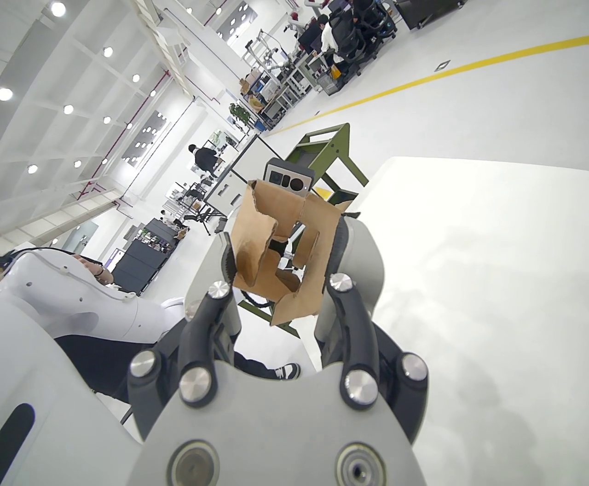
Question: Depth ordering question: the surface at x=40, y=131 in front of the surface at x=230, y=181 relative to the camera?
Answer: no

Question: Could you estimate how far the surface at x=217, y=102 is from the camera (m)?
Answer: ~6.51 m

Question: Of the surface at x=239, y=158 and the surface at x=435, y=13, which one is farther from the camera?
Answer: the surface at x=435, y=13

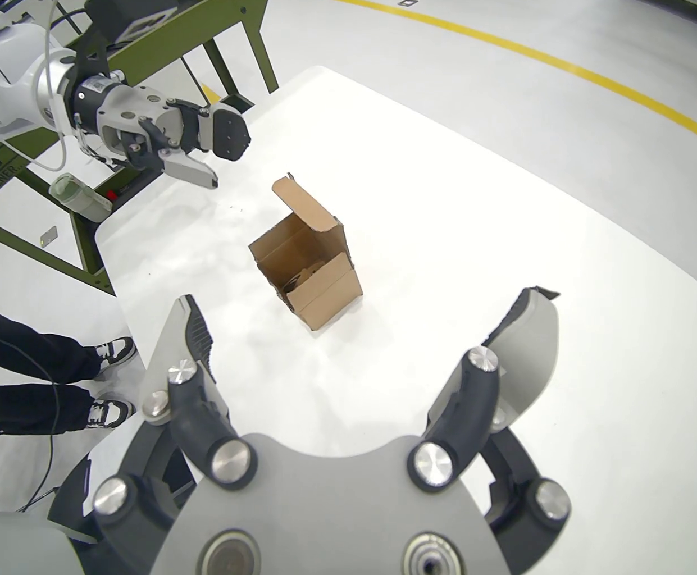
Question: Depth ordering question: the surface at x=246, y=478 in front of the surface at x=351, y=24 relative to the camera?
Answer: yes

Question: Could you estimate how far the surface at x=223, y=137 is from the camera (m)?
Answer: ~0.29 m

Question: Of the surface at x=155, y=368 and the surface at x=315, y=244, which one is farther from the camera?
Answer: the surface at x=315, y=244

